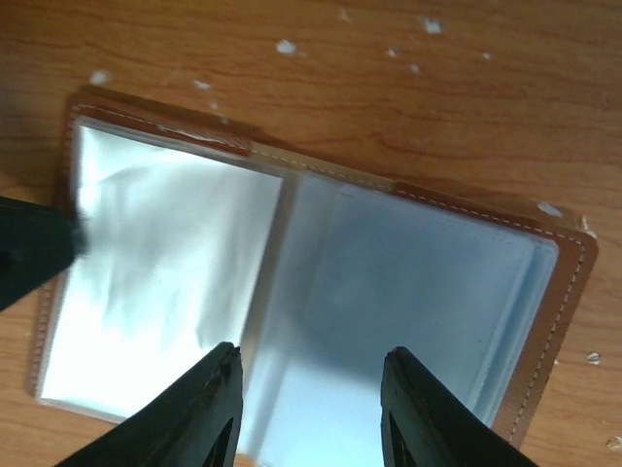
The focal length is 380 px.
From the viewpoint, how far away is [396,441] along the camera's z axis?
8.1cm

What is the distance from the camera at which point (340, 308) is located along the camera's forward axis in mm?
121

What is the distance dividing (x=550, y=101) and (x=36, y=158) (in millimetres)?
157

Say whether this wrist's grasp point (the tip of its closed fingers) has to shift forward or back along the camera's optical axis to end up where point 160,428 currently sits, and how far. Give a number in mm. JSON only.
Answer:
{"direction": "back", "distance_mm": 41}

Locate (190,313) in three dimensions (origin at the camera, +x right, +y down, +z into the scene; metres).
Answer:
(-0.039, 0.027, 0.125)

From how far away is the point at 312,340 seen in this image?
0.124 m

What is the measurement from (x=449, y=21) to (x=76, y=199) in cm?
12.5

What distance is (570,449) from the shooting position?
125mm

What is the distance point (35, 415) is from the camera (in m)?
0.137

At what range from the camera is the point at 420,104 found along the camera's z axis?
0.359 ft

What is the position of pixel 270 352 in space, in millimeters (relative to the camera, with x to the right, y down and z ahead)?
(-13, 40, 126)

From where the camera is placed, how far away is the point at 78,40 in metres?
0.112

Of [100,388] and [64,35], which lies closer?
[64,35]

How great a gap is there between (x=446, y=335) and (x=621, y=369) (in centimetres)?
5.6

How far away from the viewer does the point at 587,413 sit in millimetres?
123

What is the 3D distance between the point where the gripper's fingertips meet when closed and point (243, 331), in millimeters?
38

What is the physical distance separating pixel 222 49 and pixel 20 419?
14.9 cm

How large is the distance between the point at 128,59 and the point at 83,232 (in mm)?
56

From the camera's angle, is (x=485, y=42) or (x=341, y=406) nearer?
(x=485, y=42)

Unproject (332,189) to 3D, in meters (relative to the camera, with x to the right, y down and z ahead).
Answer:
(0.007, -0.013, 0.115)

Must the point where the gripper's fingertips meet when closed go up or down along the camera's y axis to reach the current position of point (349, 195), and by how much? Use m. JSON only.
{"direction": "up", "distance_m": 0.044}

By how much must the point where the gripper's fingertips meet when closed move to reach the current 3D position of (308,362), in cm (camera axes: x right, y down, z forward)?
(-0.2, 1.0, 2.9)

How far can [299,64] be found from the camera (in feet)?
0.360

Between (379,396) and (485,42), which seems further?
(379,396)

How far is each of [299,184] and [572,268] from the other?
0.087m
